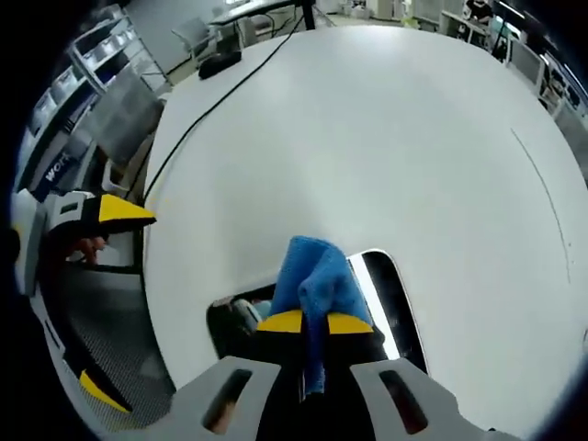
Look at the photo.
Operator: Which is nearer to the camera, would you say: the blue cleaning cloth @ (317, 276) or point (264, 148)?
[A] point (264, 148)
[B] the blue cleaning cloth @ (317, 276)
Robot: B
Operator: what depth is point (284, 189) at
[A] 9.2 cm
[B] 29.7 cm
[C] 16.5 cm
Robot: C
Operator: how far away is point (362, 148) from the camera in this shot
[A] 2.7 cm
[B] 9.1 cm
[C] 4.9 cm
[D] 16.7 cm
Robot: D
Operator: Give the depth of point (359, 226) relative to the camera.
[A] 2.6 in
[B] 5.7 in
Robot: B
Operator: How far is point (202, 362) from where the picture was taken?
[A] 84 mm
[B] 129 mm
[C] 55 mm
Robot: B
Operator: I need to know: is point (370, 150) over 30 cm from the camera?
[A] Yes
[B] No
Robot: B
